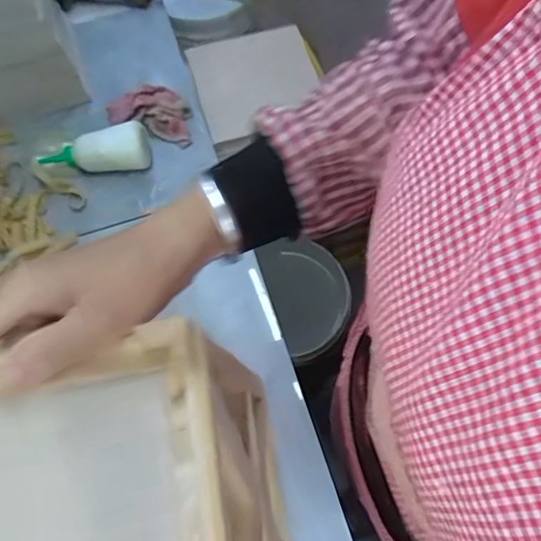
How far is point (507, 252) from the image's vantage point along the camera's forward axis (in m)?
0.145

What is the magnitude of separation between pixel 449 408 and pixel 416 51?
216 mm

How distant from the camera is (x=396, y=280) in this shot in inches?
7.52

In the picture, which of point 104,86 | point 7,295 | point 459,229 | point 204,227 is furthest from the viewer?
point 104,86

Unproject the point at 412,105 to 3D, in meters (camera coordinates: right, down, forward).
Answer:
(0.083, -0.096, 0.282)

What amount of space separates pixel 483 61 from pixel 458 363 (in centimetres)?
10.5

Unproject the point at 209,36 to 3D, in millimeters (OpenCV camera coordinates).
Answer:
(-165, -633, 1320)

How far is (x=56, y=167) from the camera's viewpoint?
2.331 ft

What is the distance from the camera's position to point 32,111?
76.3 cm

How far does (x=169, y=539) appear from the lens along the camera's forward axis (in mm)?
233

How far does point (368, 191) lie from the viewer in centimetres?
31.1

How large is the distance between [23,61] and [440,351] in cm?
73.7

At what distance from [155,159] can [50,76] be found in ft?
0.641

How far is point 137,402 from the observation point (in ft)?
0.835

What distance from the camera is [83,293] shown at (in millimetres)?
250

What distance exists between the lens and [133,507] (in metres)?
0.241

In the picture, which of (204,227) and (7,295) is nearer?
(7,295)

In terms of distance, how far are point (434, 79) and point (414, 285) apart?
0.160 meters

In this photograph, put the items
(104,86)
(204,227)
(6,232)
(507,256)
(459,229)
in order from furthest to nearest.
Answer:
(104,86), (6,232), (204,227), (459,229), (507,256)

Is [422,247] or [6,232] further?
[6,232]

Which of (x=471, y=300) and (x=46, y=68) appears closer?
(x=471, y=300)

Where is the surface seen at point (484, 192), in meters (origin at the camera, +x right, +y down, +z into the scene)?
(0.072, -0.026, 0.160)

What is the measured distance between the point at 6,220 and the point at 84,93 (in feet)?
0.783
